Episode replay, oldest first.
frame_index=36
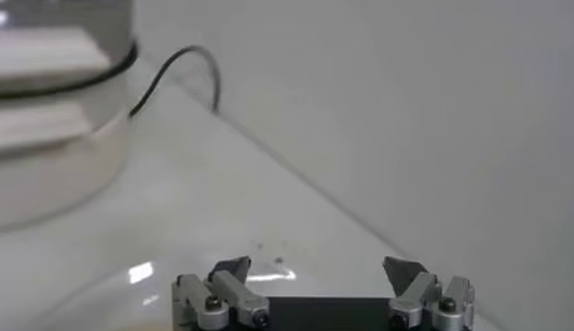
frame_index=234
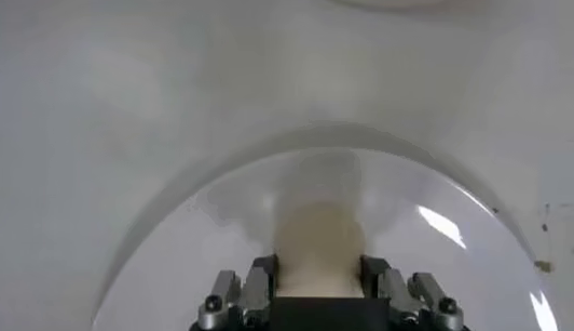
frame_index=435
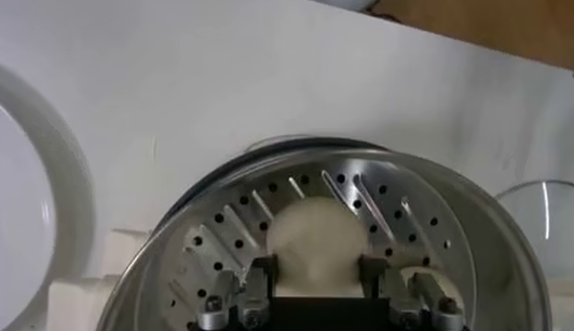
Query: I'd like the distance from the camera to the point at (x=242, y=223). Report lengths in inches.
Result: ~10.6 inches
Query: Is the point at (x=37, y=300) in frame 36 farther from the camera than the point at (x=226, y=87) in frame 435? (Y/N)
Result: N
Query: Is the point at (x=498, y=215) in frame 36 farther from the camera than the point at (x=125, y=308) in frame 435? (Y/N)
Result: Y
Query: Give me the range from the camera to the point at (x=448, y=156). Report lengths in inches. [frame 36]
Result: ~15.5 inches
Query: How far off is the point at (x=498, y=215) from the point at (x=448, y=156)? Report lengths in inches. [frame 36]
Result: ~3.4 inches
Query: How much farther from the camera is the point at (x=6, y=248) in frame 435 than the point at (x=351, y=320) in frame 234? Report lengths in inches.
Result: 9.1 inches
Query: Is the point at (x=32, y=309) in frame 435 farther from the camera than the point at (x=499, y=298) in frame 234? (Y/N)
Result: Y
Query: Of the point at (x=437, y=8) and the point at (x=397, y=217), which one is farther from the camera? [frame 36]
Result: The point at (x=397, y=217)
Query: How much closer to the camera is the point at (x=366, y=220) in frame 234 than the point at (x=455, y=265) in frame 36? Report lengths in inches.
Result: 6.6 inches
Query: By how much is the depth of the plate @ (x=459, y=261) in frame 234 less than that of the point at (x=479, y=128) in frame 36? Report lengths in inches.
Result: 4.7 inches
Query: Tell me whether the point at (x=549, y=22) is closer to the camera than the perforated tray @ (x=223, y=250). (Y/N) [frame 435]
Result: N
